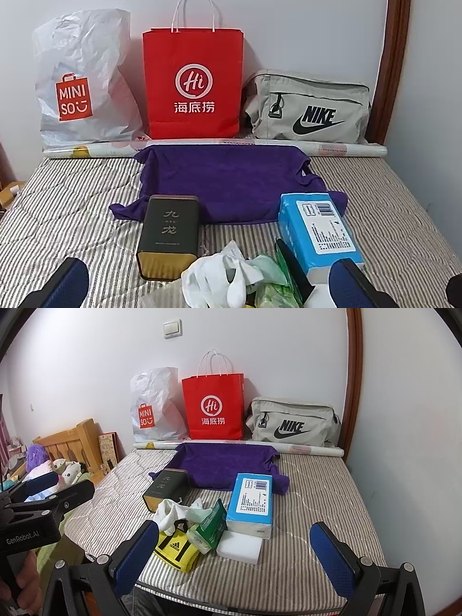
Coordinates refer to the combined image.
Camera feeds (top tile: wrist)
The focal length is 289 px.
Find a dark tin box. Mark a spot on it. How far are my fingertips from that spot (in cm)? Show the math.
Where the fingertips would meet: at (209, 252), depth ≈ 13.1 cm
Dark tin box: at (170, 235), depth ≈ 37.3 cm
Forward = object depth - fingertip depth = 37.3 - 13.1 = 24.2 cm
Right of the fingertips ≈ -5.2 cm
Down from the fingertips ≈ 4.1 cm
Total distance = √(forward² + right² + down²) = √(24.2² + (-5.2)² + 4.1²) = 25.1 cm
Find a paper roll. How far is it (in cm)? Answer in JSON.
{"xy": [113, 149], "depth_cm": 63.1}
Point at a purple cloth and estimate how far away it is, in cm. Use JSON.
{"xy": [229, 181], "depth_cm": 58.2}
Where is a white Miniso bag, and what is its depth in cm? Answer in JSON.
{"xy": [83, 78], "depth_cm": 55.1}
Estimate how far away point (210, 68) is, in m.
0.624
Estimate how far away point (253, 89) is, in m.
0.710
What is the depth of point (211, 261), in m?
0.304
